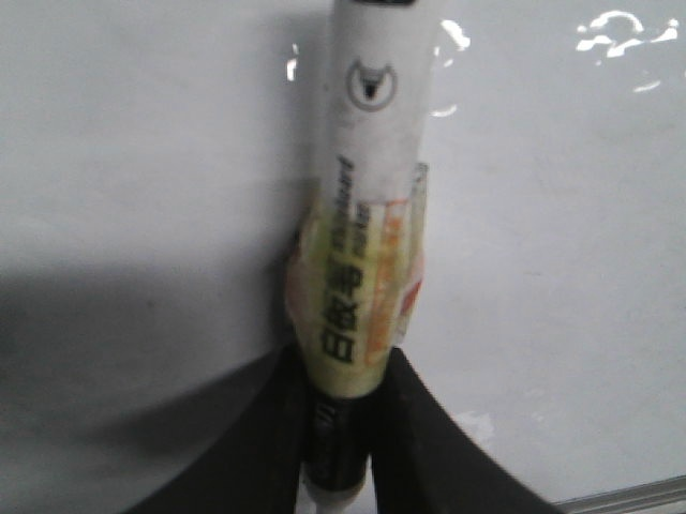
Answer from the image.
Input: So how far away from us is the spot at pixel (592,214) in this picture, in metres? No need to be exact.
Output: I'd say 0.12m.
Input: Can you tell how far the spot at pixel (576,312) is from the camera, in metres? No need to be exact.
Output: It's roughly 0.13m from the lens.
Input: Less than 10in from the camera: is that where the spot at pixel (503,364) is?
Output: Yes
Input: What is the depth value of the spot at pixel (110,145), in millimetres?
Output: The depth is 93mm.
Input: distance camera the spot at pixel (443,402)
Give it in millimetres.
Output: Roughly 134mm.
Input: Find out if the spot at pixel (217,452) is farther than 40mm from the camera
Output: Yes
